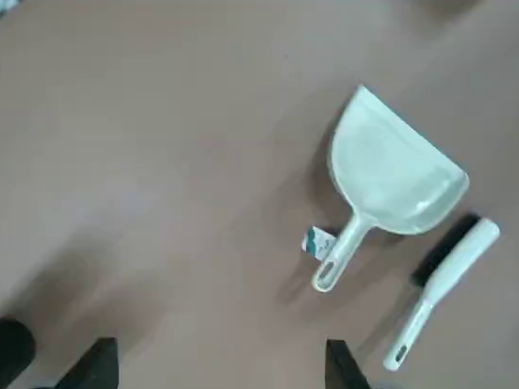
How far must the arm move sideways so the gripper is aligned with the handle at (327, 276) in cm? Right by 12.1 cm
Along the gripper's axis, how far is the handle at (327, 276) ahead of the jaws in cm? About 36.2 cm
